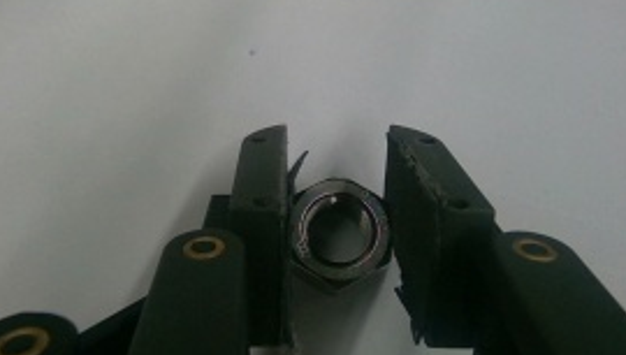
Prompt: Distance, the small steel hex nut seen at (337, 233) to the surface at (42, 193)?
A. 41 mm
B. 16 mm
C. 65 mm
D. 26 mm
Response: C

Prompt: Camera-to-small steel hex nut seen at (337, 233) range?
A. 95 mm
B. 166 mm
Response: A

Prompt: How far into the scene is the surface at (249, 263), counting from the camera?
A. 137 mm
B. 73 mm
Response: B

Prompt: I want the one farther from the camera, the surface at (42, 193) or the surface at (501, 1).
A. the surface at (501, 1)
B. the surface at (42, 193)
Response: A

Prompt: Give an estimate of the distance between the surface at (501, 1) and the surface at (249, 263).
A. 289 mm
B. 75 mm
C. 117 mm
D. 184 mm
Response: C

